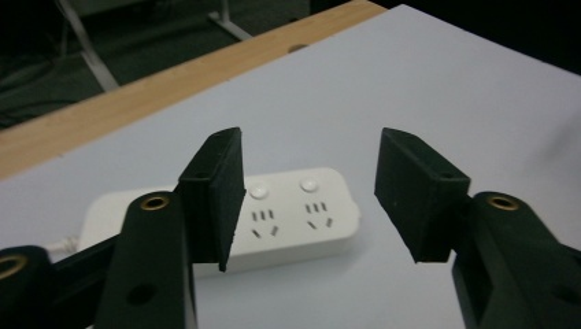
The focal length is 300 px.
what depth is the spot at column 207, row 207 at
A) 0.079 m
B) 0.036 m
A
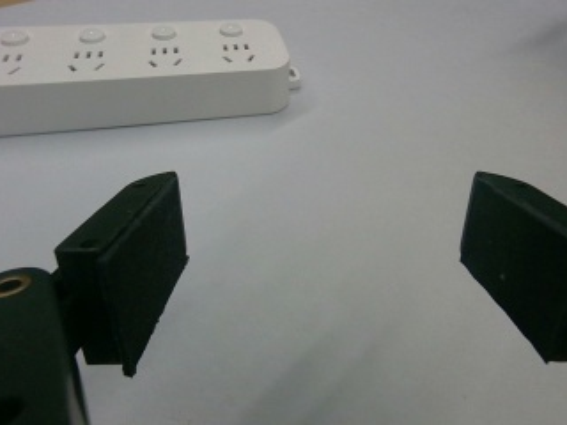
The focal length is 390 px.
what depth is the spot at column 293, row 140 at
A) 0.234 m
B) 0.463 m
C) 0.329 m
A
